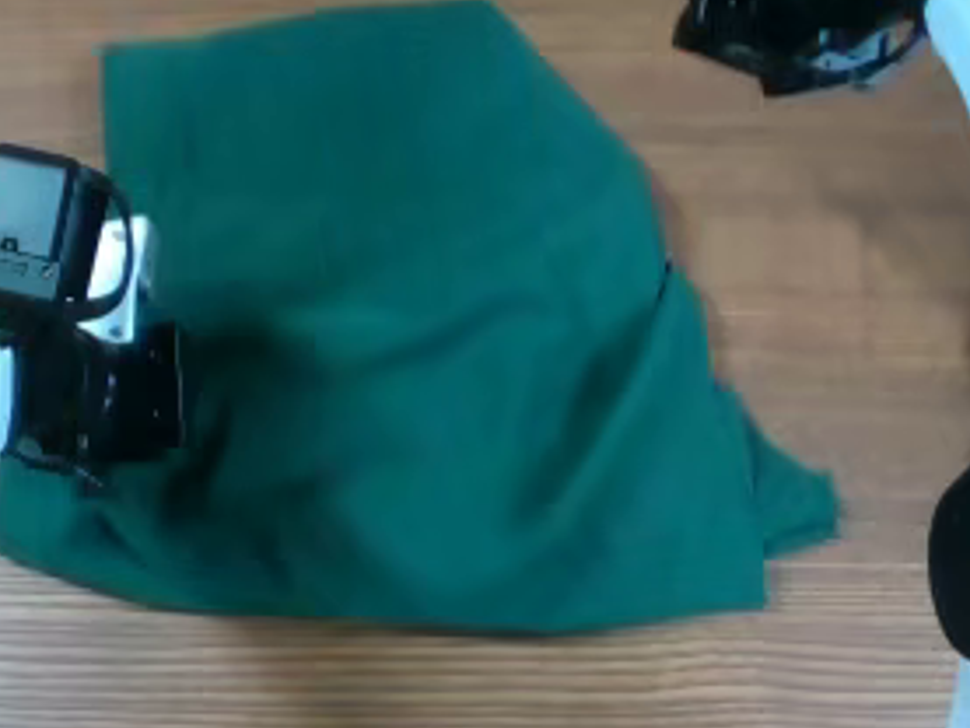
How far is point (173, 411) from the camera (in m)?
0.809
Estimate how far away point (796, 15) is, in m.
0.715
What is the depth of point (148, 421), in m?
0.814
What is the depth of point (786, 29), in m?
0.728
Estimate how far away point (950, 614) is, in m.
0.566
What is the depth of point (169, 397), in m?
0.811
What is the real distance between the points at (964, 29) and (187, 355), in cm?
40.1
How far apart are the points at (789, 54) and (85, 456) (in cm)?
39.6
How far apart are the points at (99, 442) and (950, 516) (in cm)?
41.7
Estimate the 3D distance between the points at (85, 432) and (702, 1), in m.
0.355
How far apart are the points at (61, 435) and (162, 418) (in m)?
0.056
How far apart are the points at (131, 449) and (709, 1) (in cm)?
35.2
